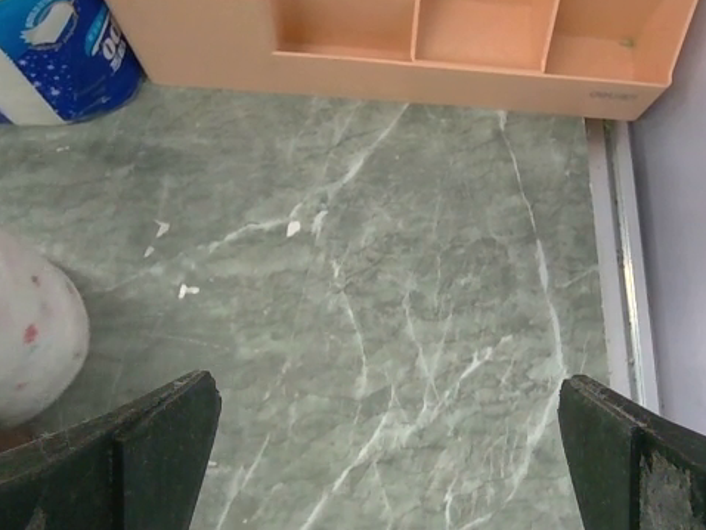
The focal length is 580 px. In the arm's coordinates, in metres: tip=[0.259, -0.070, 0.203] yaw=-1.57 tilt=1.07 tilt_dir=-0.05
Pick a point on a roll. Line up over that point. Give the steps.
Roll: at (25, 36)
Going straight down, the gripper lands at: (370, 403)
Error right in the picture ≈ -0.170 m
Error up in the picture ≈ 0.167 m
Picture right, in the arm's axes = (cos(yaw), sin(yaw)) = (cos(-1.57), sin(-1.57)) = (0.001, -1.000)
Picture up, in the arm's axes = (-sin(yaw), cos(yaw)) = (1.000, 0.001)
Move = error right × picture right + error up × picture up = -0.170 × (0.001, -1.000) + 0.167 × (1.000, 0.001) = (0.167, 0.170) m
Target = tip + move = (0.259, -0.070) + (0.167, 0.170) = (0.426, 0.100) m
Length of the move = √(0.167² + 0.170²) = 0.238 m
Already lined up (within 0.02 m)? 0.238 ≥ 0.02, so no
